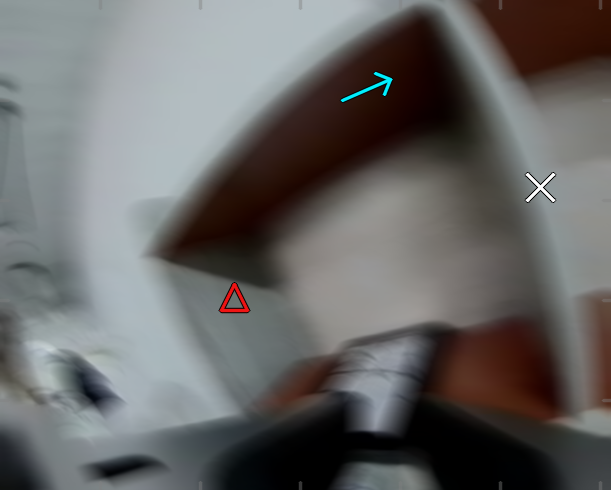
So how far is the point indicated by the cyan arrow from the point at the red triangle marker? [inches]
11.1 in
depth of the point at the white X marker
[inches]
2.1 in
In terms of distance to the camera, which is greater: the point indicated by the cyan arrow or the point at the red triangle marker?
The point at the red triangle marker
